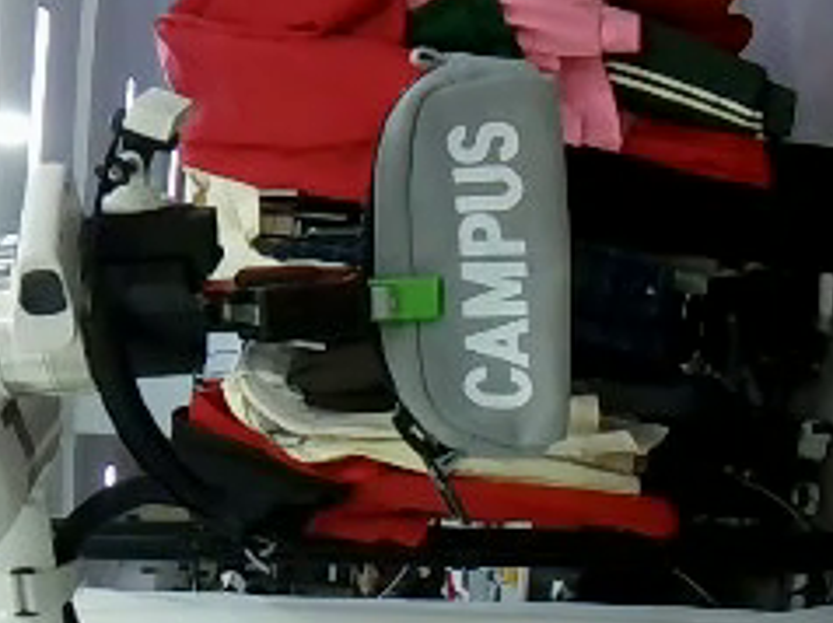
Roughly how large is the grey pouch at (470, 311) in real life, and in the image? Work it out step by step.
Real span ~ 20.4 cm
Endpoints: (470, 57), (470, 453)
Span in pixels = 453 - 57 = 396 px
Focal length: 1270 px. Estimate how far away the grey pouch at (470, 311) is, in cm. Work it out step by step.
Depth = focal length * real span / span in pixels = 1270 * 20.4 / 396 = 65.4 cm
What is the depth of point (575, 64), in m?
1.732
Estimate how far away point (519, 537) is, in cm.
217.2
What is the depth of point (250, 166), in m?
1.878
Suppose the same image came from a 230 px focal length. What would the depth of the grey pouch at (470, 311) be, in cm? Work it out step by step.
Depth = focal length * real span / span in pixels = 230 * 20.4 / 396 = 11.8 cm
